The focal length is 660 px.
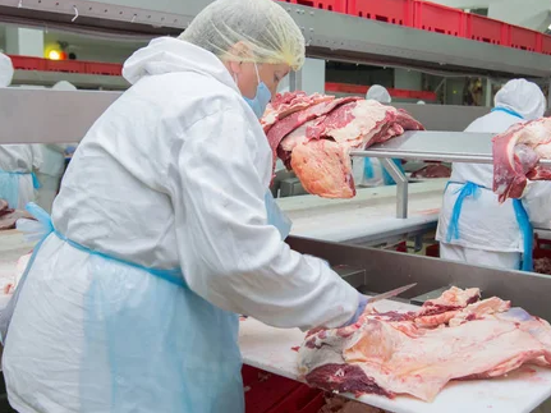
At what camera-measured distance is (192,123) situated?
151cm

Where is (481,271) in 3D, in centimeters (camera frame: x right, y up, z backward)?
(78, -25, -248)

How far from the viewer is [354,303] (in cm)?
164

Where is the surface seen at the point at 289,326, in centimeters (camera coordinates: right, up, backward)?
(3, -30, -162)

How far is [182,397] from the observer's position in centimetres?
163

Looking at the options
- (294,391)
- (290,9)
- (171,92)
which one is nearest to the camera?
(171,92)

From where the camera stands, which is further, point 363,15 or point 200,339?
point 363,15

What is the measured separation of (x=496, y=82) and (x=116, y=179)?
5036mm

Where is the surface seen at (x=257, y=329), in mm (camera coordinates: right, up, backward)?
(-59, -408, -2185)

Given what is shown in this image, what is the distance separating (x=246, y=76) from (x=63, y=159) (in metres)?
4.98

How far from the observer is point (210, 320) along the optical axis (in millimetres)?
1704

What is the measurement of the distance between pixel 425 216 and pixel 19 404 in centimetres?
293

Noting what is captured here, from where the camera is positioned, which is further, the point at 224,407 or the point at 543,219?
the point at 543,219

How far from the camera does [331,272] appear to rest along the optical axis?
1.65 m

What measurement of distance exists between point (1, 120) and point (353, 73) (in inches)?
684

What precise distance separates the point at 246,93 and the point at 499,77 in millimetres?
4242

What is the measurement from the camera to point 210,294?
154 cm

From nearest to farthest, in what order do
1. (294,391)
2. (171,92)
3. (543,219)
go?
(171,92) < (294,391) < (543,219)

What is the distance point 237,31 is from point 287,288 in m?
0.70

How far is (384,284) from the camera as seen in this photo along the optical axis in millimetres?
2753

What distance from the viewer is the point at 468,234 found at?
3.83 meters

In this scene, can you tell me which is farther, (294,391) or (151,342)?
(294,391)

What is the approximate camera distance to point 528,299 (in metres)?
2.35
